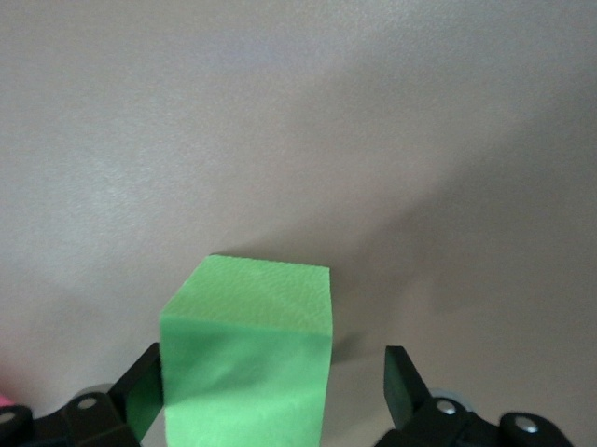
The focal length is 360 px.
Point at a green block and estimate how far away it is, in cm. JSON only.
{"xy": [245, 346], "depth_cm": 12.1}
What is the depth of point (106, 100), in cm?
16.0
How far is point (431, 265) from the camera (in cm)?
17.6
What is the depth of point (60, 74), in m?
0.158
